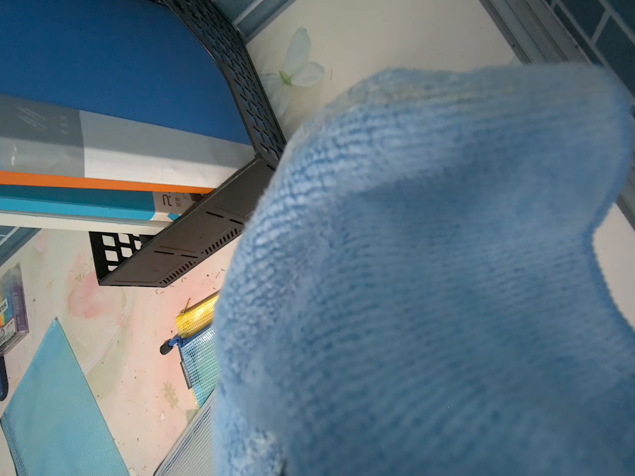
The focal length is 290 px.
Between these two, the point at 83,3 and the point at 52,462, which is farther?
the point at 52,462

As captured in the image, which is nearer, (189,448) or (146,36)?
(146,36)

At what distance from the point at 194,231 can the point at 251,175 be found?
0.346 ft

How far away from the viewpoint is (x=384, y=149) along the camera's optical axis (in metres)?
0.061

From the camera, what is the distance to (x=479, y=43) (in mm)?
300

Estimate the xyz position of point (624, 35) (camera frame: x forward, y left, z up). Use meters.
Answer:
(0.258, -0.267, 0.164)

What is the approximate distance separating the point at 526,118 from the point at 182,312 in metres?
0.432

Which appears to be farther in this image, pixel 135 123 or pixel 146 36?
pixel 146 36

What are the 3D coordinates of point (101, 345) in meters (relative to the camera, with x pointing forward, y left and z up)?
(0.468, 0.352, -0.164)

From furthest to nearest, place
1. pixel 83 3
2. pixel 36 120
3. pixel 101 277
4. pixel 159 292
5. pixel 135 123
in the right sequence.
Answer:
1. pixel 159 292
2. pixel 101 277
3. pixel 83 3
4. pixel 135 123
5. pixel 36 120

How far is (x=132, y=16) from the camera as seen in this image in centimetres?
32.1

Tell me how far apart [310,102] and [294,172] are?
33.4 cm

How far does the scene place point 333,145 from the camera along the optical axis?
0.061 metres

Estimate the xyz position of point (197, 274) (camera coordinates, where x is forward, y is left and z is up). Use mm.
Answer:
(405, 167, -48)

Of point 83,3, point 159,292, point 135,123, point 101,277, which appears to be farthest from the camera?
point 159,292

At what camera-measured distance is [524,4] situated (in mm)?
297

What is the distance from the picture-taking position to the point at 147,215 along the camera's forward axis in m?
0.298

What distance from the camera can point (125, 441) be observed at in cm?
41.6

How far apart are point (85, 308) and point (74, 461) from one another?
22.5 centimetres

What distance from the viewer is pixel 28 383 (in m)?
0.540

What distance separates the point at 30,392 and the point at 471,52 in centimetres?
85.5

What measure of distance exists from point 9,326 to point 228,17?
67.8 centimetres

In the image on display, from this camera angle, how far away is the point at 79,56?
251 mm
